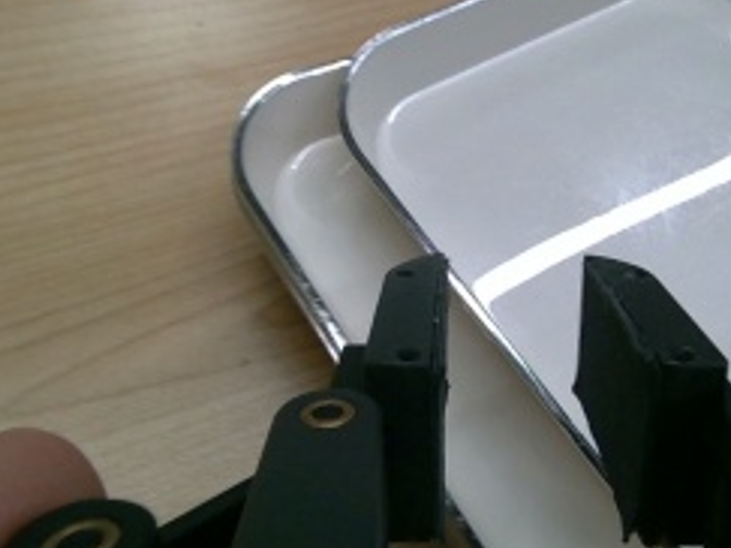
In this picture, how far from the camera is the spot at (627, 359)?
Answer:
Estimated at 7.5cm.
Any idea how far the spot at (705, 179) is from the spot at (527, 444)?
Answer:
Best guess: 10.1cm.
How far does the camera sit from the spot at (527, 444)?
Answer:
Roughly 13.1cm from the viewpoint.
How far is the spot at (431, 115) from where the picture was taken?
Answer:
The depth is 18.4cm.
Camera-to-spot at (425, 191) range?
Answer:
Maybe 17.2cm.
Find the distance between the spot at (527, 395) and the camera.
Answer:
Somewhere near 13.7cm.
